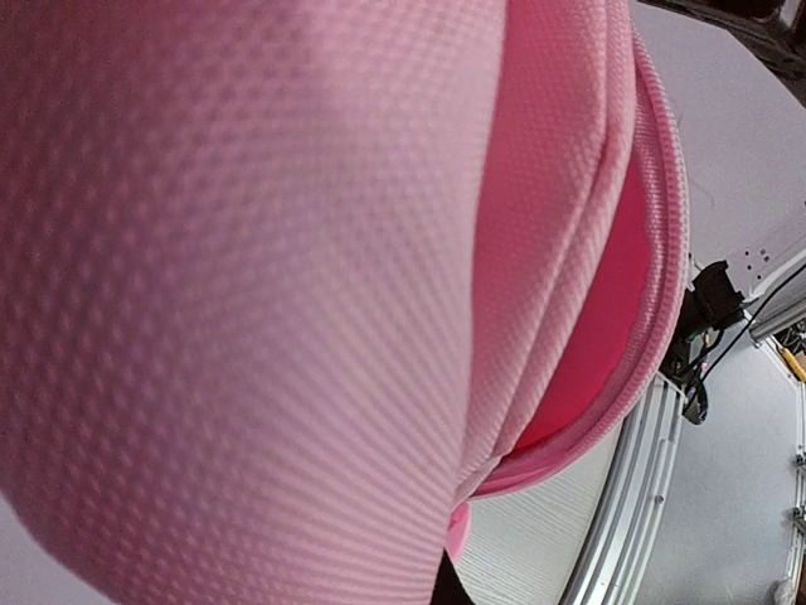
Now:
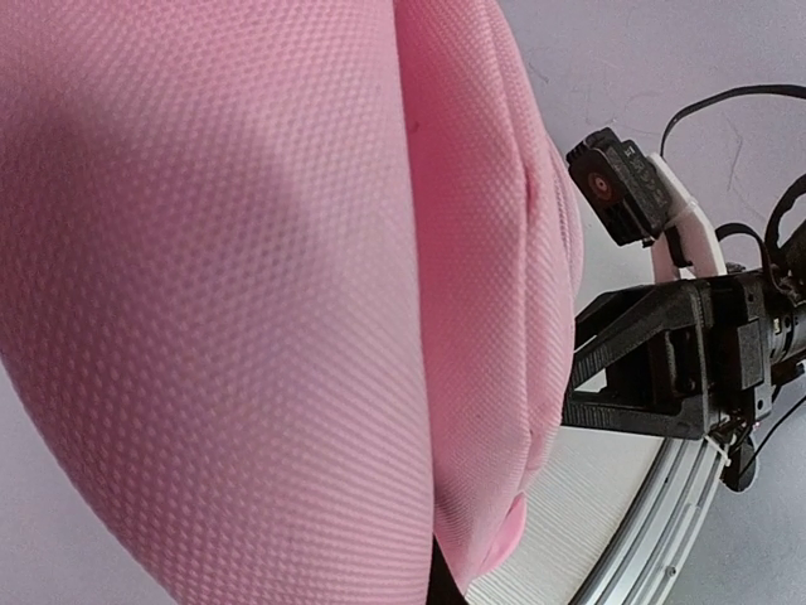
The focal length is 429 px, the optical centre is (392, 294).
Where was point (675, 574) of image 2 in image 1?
[663, 501]
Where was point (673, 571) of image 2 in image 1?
[661, 499]
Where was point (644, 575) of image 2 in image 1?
[638, 506]
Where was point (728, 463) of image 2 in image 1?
[686, 400]
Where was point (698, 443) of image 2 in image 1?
[660, 386]
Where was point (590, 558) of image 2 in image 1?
[594, 499]
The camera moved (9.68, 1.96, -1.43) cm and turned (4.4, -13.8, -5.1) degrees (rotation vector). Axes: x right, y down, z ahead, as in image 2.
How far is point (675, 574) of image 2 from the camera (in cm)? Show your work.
Match in image 1: (663, 501)
Lens distortion: too large to triangulate
Estimated depth ≈ 32.0 cm
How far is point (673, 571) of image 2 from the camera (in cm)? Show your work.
Match in image 1: (661, 499)
Lens distortion: too large to triangulate
Estimated depth ≈ 32.3 cm
